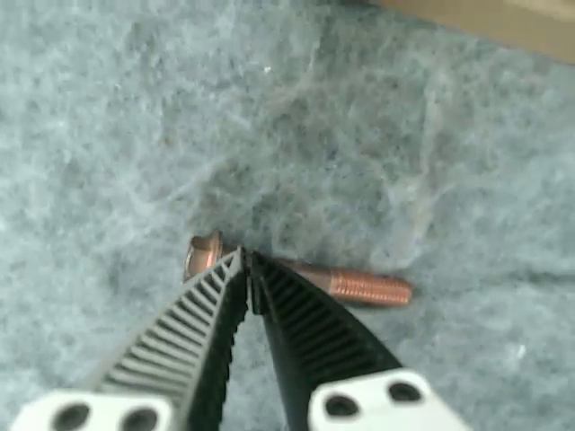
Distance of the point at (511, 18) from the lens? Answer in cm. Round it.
12 centimeters.
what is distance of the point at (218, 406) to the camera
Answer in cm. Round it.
9 centimeters.
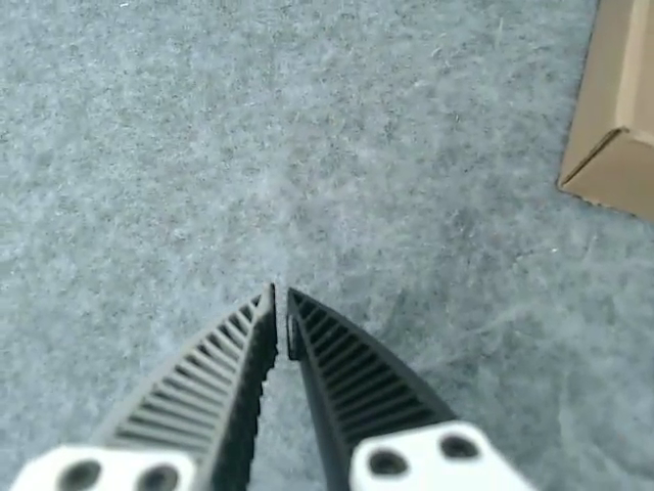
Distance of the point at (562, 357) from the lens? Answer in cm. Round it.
17 centimeters.
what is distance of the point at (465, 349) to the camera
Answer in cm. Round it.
17 centimeters.
